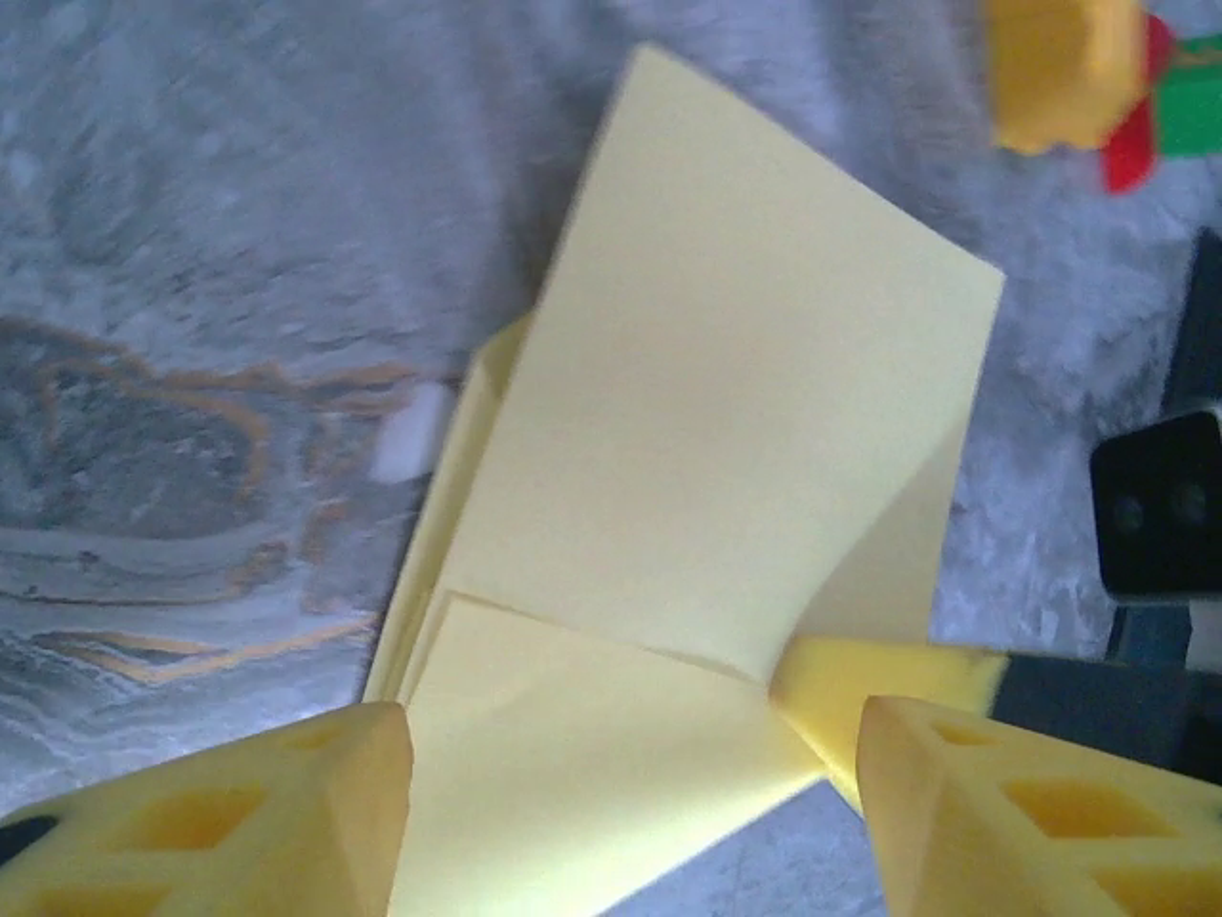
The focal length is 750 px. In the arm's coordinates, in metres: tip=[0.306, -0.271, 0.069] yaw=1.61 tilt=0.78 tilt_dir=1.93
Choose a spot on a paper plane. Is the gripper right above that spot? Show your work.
Paper plane: pixel (726, 440)
Where the gripper would land: (426, 614)
Gap right in the image ≈ 0.056 m
Gap up in the image ≈ 0.026 m
Image right, in the arm's axes = (cos(yaw), sin(yaw)) = (cos(1.61), sin(1.61)) = (-0.039, 0.999)
Image up, in the arm's axes = (-sin(yaw), cos(yaw)) = (-0.999, -0.039)
Move = gap right × image right + gap up × image up = 0.056 × (-0.039, 0.999) + 0.026 × (-0.999, -0.039) = (-0.028, 0.055) m
New position = tip + move = (0.306, -0.271) + (-0.028, 0.055) = (0.278, -0.216) m
Length of the move = √((-0.028)² + 0.055²) = 0.062 m
Lined up (within 0.02 m)? 0.062 ≥ 0.02, so no
